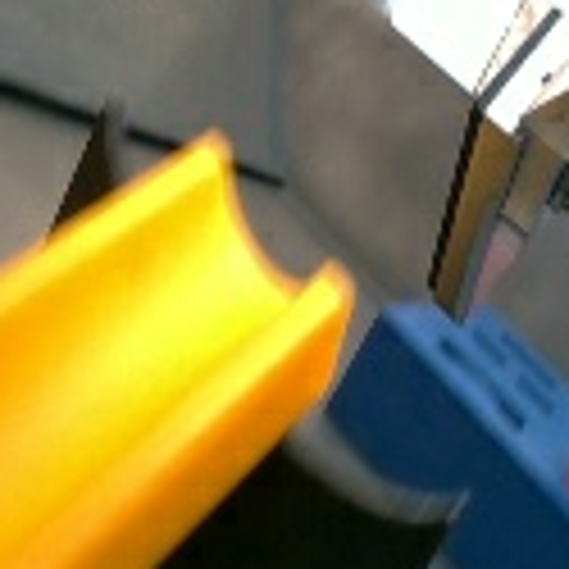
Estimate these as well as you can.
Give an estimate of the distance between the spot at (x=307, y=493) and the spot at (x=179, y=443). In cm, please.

4.3 centimeters

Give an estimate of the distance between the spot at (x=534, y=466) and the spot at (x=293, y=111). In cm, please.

39.1 centimeters

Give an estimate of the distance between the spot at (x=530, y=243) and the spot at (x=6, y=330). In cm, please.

49.9 centimeters

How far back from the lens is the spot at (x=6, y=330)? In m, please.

0.135 meters

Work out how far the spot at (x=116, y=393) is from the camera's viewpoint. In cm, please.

14.4 centimeters

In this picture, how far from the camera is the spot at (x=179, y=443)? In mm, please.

126 millimeters

